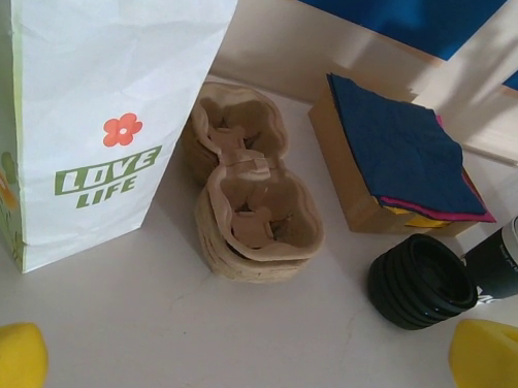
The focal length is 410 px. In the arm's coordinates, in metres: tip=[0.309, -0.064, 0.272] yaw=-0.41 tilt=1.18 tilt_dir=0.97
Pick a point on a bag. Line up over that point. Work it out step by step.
Bag: pixel (72, 52)
Spot straight below the gripper: below the picture
Gap right in the picture: about -0.067 m
Gap up in the picture: about 0.128 m
Picture right, in the arm's axes = (cos(yaw), sin(yaw)) = (cos(-0.41), sin(-0.41)) = (0.917, -0.399)
Picture up, in the arm's axes = (-sin(yaw), cos(yaw)) = (0.399, 0.917)
Move = gap right * picture right + gap up * picture up = -0.067 * (0.917, -0.399) + 0.128 * (0.399, 0.917) = (-0.010, 0.144) m
Target = tip + move = (0.309, -0.064) + (-0.010, 0.144) = (0.299, 0.080) m
Distance to move = sqrt((-0.010)^2 + 0.144^2) = 0.144 m
Lined up before moving (within 0.02 m)? 0.144 >= 0.02, so no
